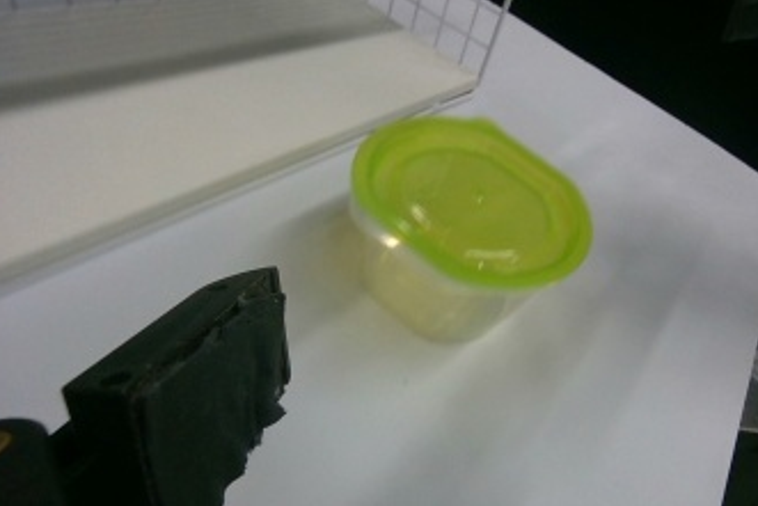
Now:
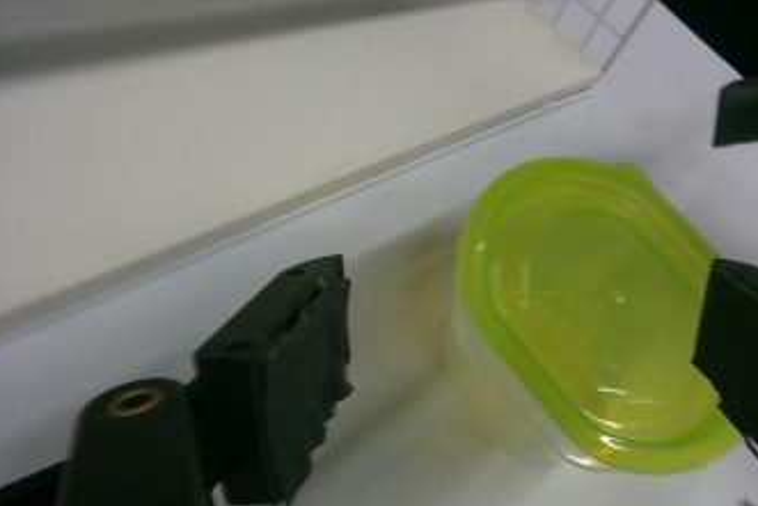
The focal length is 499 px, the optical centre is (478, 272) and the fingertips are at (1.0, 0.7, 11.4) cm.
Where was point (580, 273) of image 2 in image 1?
[446, 186]
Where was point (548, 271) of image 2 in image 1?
[423, 192]
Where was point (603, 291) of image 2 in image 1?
[467, 197]
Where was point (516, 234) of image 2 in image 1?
[392, 173]
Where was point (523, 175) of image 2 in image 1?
[388, 133]
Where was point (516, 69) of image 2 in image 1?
[405, 81]
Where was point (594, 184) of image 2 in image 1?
[453, 130]
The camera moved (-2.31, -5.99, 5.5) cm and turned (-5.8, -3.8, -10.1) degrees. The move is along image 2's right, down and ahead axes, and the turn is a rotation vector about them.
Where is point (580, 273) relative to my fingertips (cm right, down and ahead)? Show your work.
In image 1: (446, 186)
Lens distortion: small
With the camera's turn undone = (446, 186) rotated by (5.8, 3.8, 10.1) degrees = (499, 132)
Parallax in y = 132 − 273 = -141 px
Pixels from centre = 132 − 272 = -140 px
Depth = (focal length × move down − pixels from centre × move ahead) / parallax = (499 × (-5.99) − (-140) × 5.5) / (-141) = (-2989.01 − (-770)) / (-141) = -2219.01 / (-141) = 15.7 cm
Right of the camera = (x − centre x) × depth / focal length = (580 − 478) × 15.7 / 499 = 3.2 cm
Down from the camera = (y − centre y) × depth / focal length = (273 − 272) × 15.7 / 499 = 0.0 cm
Offset = (right, down, depth) − fingertips = (3.2, 0.0, 15.7) − (1.0, 0.7, 11.4) = (2.2, -0.7, 4.3) cm
Between the fingers? no
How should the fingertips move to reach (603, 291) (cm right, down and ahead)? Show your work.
In image 1: (467, 197)
Lens distortion: small
With the camera's turn undone = (467, 197) rotated by (5.8, 3.8, 10.1) degrees = (518, 147)
Parallax in y = 147 − 291 = -144 px
Pixels from centre = 147 − 272 = -125 px
Depth = (focal length × move down − pixels from centre × move ahead) / parallax = (499 × (-5.99) − (-125) × 5.5) / (-144) = (-2989.01 − (-687.5)) / (-144) = -2301.51 / (-144) = 16.0 cm
Right of the camera = (x − centre x) × depth / focal length = (603 − 478) × 16.0 / 499 = 4.0 cm
Down from the camera = (y − centre y) × depth / focal length = (291 − 272) × 16.0 / 499 = 0.6 cm
Offset = (right, down, depth) − fingertips = (4.0, 0.6, 16.0) − (1.0, 0.7, 11.4) = (3.0, -0.1, 4.6) cm
Between the fingers? no
